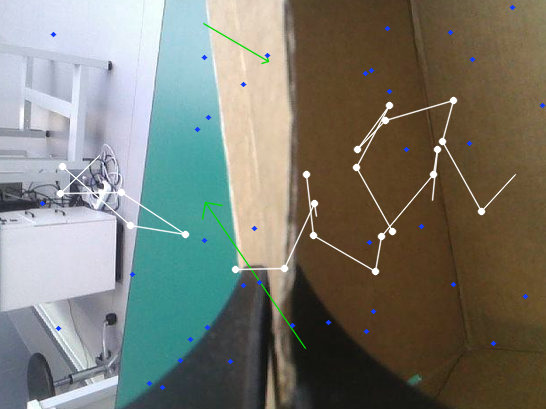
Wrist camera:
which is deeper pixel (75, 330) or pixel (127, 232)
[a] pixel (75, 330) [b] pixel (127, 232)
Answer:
a
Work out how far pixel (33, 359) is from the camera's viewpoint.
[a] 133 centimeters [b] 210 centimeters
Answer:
b
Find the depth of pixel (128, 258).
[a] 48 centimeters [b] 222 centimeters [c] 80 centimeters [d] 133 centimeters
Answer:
b
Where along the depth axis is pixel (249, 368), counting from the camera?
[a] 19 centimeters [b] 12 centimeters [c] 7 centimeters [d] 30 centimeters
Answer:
c
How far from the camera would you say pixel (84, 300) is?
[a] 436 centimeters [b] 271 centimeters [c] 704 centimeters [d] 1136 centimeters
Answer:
b
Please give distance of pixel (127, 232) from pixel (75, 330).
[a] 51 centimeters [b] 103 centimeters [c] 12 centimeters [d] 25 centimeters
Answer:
b
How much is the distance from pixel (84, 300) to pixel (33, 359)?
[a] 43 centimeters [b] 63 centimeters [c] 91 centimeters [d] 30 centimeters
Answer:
b
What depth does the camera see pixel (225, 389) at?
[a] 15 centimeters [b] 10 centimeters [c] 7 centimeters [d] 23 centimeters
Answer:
c
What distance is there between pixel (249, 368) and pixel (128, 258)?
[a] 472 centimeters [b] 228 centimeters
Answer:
b
